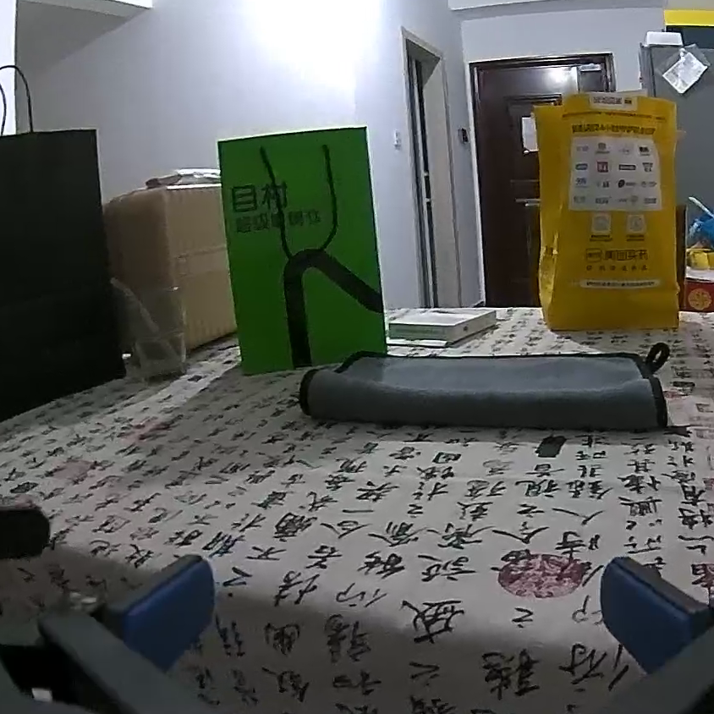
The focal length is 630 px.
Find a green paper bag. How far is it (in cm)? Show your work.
Pixel: (297, 192)
Edges: (229, 257), (375, 243)
Apparent span = √((375 − 229)² + (257 − 243)²) = 147 px
Actual span ≈ 16.7 cm
Depth = focal length × actual span ÷ apparent span = 630 × 16.7 ÷ 147 = 71.6 cm
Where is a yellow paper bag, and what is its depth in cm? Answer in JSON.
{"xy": [607, 150], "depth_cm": 69.8}
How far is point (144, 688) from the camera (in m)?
0.065
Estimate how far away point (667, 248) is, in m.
0.756
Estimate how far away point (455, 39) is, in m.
4.482
